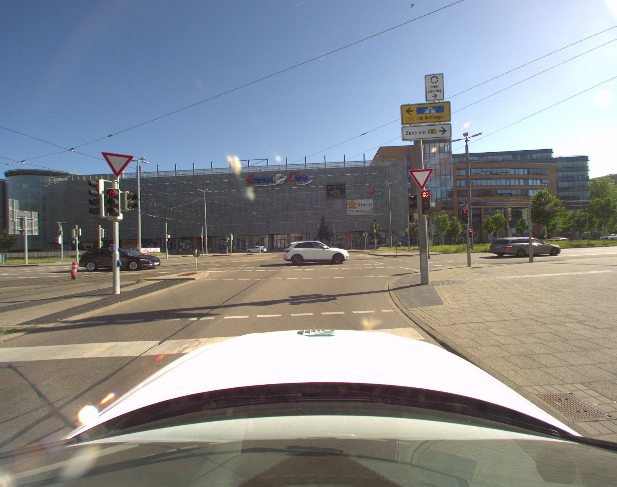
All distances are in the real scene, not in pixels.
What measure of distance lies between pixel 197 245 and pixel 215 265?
180 feet

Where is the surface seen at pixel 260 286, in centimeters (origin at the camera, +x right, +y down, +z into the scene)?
(-185, 157, 817)

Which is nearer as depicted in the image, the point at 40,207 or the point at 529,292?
the point at 529,292

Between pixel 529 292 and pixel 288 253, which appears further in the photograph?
pixel 288 253

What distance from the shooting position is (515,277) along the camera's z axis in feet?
27.0

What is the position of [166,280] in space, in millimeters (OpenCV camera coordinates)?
(-6127, 1578, 9641)

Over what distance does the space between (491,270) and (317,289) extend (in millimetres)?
8646

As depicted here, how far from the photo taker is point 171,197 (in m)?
78.7

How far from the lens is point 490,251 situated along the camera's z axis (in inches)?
721

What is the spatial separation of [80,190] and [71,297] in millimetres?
86011

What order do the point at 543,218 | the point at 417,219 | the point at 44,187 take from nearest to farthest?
the point at 543,218
the point at 417,219
the point at 44,187

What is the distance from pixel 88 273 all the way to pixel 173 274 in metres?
6.74

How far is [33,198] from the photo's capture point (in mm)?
66481

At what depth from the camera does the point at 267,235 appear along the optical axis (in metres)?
64.2

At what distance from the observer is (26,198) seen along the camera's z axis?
6647 centimetres

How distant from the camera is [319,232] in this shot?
52994mm

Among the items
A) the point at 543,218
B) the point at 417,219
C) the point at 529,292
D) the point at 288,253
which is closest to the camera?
the point at 529,292

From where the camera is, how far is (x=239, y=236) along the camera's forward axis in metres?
64.5

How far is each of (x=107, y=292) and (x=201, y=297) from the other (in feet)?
11.1

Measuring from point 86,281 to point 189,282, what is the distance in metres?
5.17

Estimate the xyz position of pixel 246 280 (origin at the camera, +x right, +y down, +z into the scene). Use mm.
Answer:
(-2749, 1574, 9561)

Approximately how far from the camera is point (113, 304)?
5.93 metres

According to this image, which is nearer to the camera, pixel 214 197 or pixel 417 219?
pixel 417 219
